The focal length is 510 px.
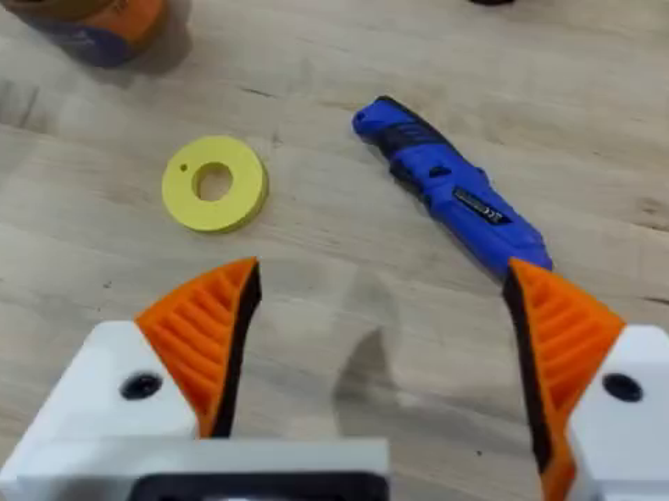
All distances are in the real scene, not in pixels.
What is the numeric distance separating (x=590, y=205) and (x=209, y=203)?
0.329 meters

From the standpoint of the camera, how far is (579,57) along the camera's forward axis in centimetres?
46.2

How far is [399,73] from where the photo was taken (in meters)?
0.479

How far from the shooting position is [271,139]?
47.7 centimetres

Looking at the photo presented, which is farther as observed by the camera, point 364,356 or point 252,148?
point 252,148

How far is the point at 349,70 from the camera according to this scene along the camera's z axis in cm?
48.6

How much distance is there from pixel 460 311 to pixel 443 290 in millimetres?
22

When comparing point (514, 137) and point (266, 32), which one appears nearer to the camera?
point (514, 137)

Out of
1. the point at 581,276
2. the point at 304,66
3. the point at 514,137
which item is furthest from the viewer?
the point at 304,66

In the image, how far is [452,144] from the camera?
0.455 m

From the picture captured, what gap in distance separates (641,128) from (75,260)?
0.518 metres

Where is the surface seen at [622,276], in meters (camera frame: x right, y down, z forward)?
(0.238, 0.021, 0.407)

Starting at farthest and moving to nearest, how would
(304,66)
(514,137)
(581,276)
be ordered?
(304,66)
(514,137)
(581,276)

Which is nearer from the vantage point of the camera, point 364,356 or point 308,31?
point 364,356

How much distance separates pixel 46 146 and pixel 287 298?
28.0 cm

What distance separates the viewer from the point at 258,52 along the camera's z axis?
0.503 m

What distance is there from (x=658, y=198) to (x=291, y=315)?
0.329 m

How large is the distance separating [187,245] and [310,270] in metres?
0.112

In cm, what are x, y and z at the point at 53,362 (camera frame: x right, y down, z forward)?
(-23.5, 9.4, 44.6)

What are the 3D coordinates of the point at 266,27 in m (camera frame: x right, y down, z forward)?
(-0.067, -0.223, 0.510)

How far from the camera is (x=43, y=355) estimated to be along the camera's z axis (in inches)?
17.69

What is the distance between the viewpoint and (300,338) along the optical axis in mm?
426

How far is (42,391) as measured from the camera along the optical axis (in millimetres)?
442
